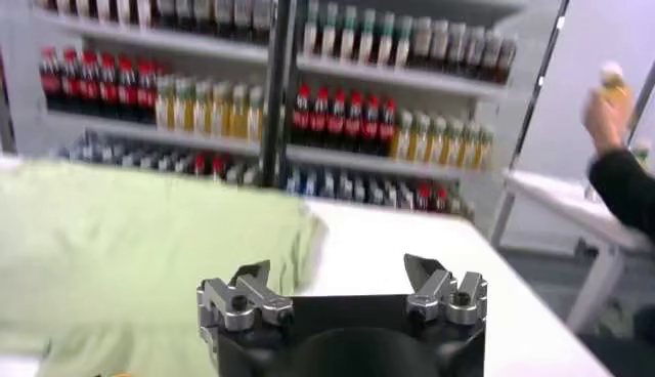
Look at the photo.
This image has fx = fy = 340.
Answer this for the image: the surface at (538, 19) closer to the camera than the surface at (555, 97)? True or false?
Answer: true
Tell me how far into the scene the surface at (454, 94) sits, measured from the camera. In m, please.
Answer: Maybe 1.36 m.
please estimate depth for the surface at (432, 95)
In m, please.
Answer: I'd estimate 1.35 m.
